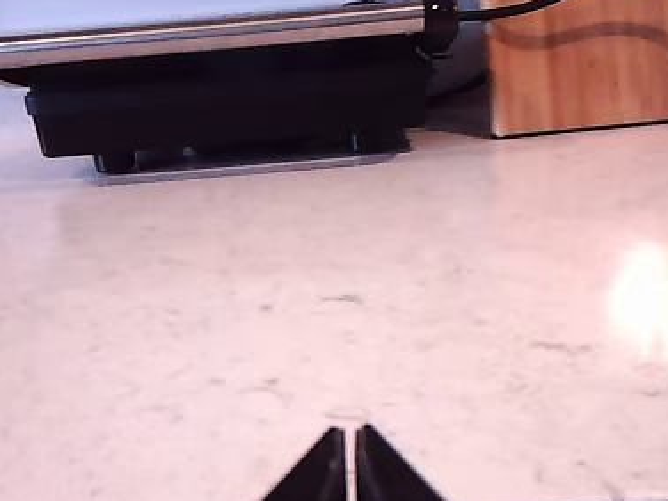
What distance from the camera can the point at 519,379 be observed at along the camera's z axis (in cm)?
22.7

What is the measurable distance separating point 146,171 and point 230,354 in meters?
0.344

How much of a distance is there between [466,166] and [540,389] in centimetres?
30.7

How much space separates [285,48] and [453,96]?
0.289 m

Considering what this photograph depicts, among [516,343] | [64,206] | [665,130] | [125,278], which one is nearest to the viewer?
[516,343]

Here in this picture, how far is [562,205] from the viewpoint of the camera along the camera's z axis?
0.404 meters

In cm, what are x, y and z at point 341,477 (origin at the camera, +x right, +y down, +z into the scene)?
(0.1, 3.2, 11.1)

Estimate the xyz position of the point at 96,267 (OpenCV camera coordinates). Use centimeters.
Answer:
(-10.7, 0.8, 36.4)

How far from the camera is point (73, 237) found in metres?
0.417

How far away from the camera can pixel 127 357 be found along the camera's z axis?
264mm

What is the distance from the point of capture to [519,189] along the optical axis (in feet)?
1.455

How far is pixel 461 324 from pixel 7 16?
0.687 metres

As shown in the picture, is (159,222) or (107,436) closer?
(107,436)

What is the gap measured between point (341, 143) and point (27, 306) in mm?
323

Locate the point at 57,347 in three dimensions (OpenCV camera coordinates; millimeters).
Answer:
(-95, 34, 277)

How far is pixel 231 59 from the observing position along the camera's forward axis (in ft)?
1.751

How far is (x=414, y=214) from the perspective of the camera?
411mm

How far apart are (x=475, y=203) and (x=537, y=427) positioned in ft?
0.762

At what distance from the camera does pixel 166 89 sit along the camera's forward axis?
21.40 inches

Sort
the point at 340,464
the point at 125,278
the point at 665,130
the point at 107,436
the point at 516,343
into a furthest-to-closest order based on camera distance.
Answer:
1. the point at 665,130
2. the point at 125,278
3. the point at 516,343
4. the point at 107,436
5. the point at 340,464

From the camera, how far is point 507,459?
189 millimetres

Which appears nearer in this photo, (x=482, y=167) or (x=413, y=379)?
(x=413, y=379)

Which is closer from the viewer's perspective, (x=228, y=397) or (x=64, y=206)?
(x=228, y=397)
